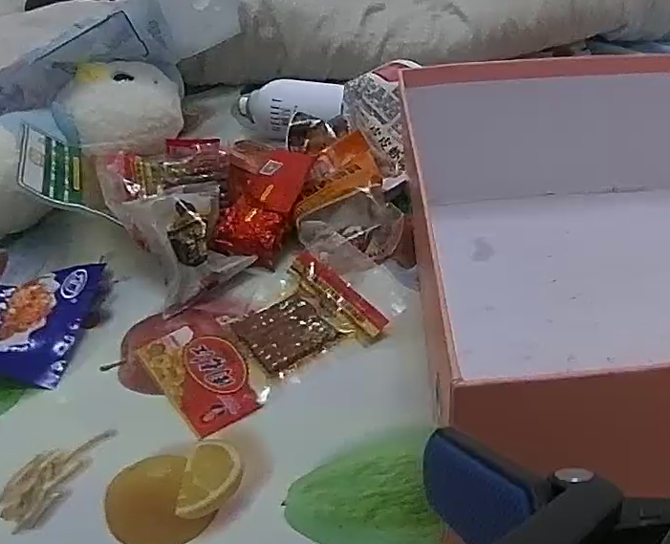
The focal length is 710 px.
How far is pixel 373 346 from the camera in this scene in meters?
0.45

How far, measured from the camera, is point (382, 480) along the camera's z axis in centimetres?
36.3

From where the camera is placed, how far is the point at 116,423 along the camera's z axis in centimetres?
41.0

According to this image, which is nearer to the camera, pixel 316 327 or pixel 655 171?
pixel 316 327

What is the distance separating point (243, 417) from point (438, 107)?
26.2 centimetres

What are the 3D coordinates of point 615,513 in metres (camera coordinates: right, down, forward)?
(0.038, 0.031, 0.084)

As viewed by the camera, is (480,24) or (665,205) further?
(480,24)

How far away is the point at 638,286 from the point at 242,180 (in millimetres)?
315

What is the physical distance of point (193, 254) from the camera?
495 millimetres

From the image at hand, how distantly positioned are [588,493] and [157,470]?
0.33 metres

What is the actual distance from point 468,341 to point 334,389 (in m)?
0.09

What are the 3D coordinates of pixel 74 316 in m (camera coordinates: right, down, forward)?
(-0.180, 0.032, 0.467)

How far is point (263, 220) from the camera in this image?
1.699ft

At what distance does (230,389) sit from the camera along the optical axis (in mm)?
425

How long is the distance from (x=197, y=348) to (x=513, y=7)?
0.50 m

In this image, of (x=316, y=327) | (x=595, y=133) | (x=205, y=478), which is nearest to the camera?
(x=205, y=478)

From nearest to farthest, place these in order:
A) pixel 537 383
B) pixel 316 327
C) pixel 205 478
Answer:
pixel 537 383, pixel 205 478, pixel 316 327

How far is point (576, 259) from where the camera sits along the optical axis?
1.599ft

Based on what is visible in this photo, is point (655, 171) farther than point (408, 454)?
Yes

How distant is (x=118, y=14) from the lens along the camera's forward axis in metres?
0.58

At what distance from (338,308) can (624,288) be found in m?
0.20

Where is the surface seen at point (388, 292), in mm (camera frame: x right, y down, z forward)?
(37, 14, 489)

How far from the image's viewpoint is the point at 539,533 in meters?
0.08
